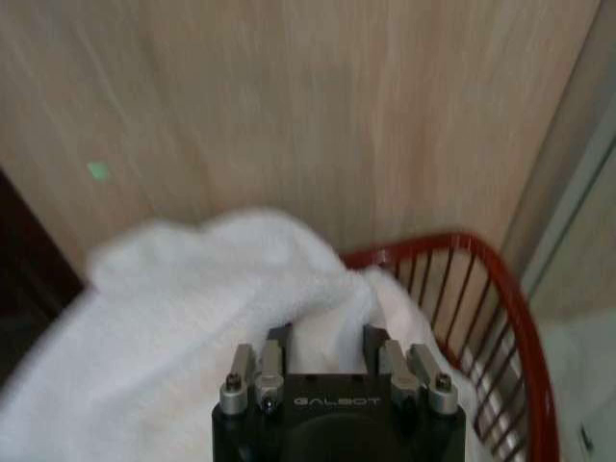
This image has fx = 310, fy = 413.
Estimate depth: pixel (356, 261). Measure in cm. 33.5cm
